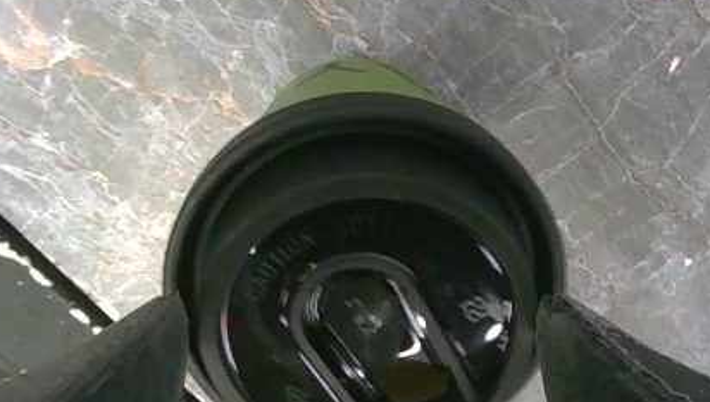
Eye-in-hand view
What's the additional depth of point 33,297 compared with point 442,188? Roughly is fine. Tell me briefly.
15 centimetres, approximately.
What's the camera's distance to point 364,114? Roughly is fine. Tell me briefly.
I'd say 15 centimetres.
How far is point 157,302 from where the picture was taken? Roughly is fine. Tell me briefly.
14 centimetres, roughly.
